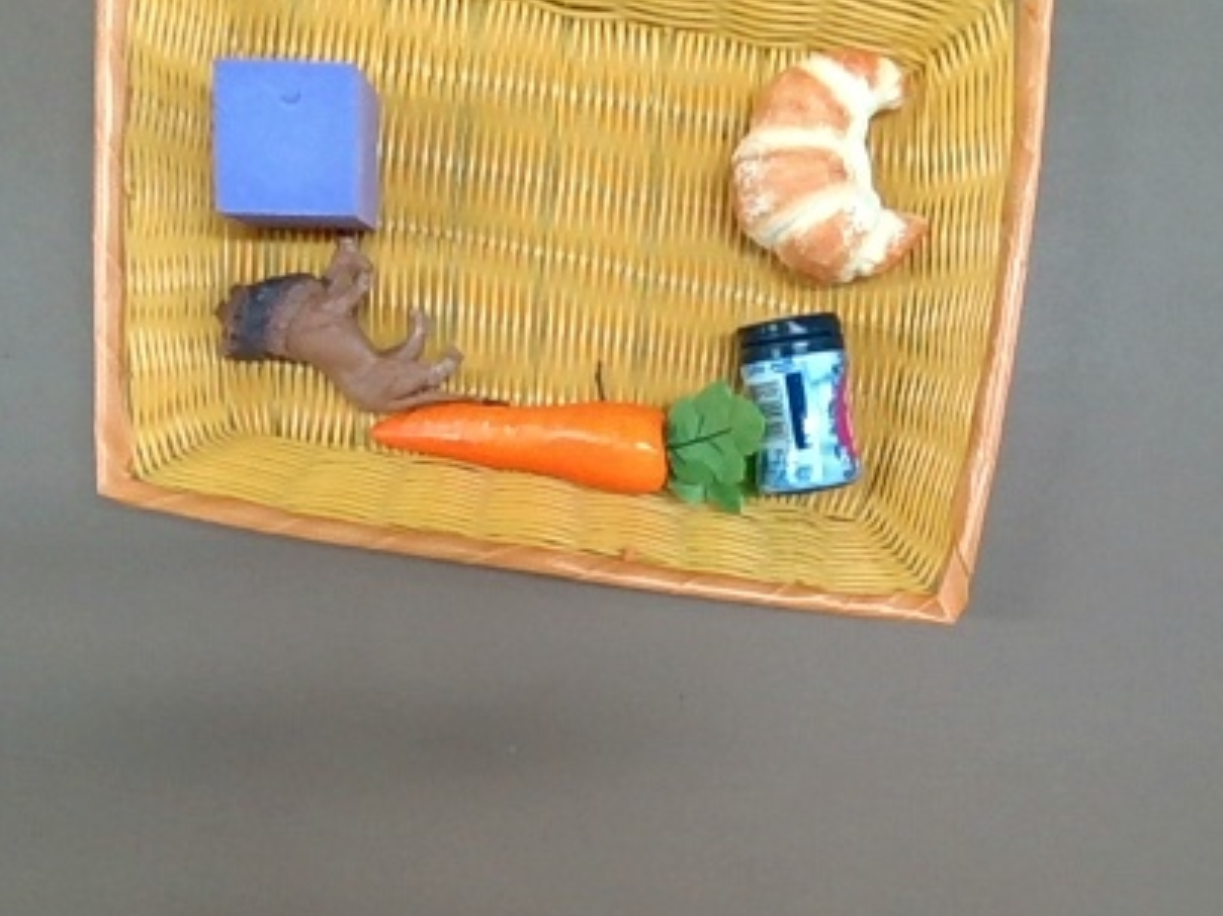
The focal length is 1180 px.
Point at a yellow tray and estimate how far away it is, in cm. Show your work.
Pixel: (984, 262)
Opposite edges: (96, 161), (1023, 283)
Apparent span = √((1023 - 96)² + (283 - 161)²) = 935 px
Physical span ≈ 39.7 cm
Depth = focal length × physical span / apparent span = 1180 × 39.7 / 935 = 50.1 cm
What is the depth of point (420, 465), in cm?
56.6
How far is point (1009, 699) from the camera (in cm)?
60.2
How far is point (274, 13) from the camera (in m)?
0.537
